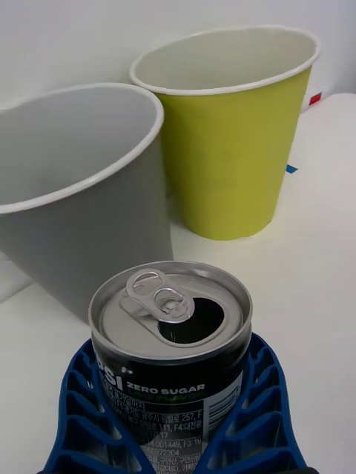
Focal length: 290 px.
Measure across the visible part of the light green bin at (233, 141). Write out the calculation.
Physical size ~ 25.0 cm
Edge pixels: (214, 31), (276, 203)
Apparent size = sqrt((276 - 214)**2 + (203 - 31)**2) = 183 px
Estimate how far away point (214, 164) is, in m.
0.33
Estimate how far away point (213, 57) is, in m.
0.40
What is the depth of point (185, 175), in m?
0.36
